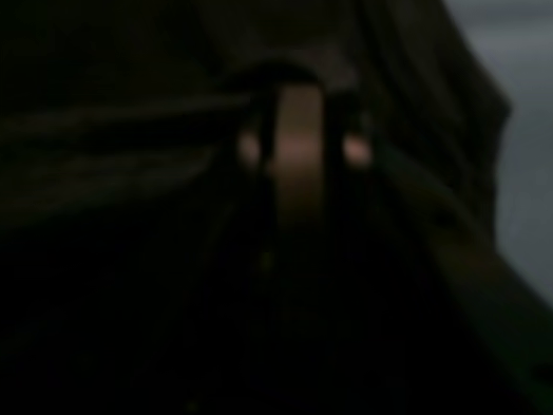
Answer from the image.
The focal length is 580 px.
Find the depth of the spot at column 192, row 107.
Answer: around 17cm
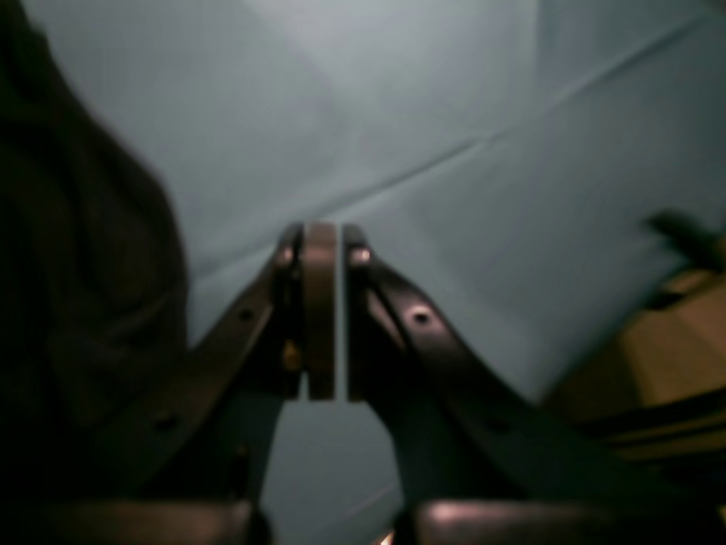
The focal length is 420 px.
Find the depth of the spot at column 705, row 179.
Answer: around 40cm
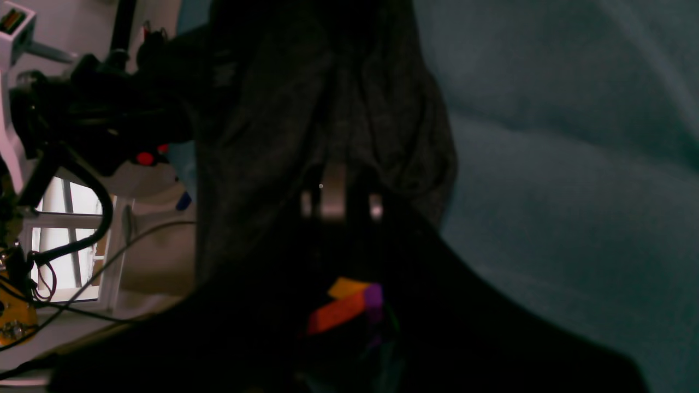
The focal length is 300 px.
Find the depth of the spot at column 501, row 72.
Answer: around 11cm
